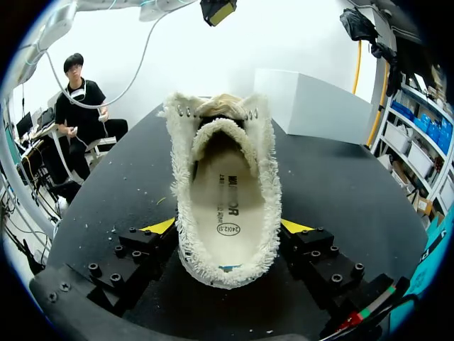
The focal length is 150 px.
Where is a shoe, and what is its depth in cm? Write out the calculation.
Pixel: (224, 239)
Endpoints: (175, 195), (278, 180)
Apparent span = √((278 − 175)² + (195 − 180)²) = 104 px
Real span ≈ 7.0 cm
Distance from the camera = focal length × real span / apparent span = 150 × 7.0 / 104 = 10.1 cm
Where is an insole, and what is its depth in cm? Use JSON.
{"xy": [232, 209], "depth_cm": 11.8}
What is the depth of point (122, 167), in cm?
18.7
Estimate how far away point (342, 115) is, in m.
0.277
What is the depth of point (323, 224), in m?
0.132
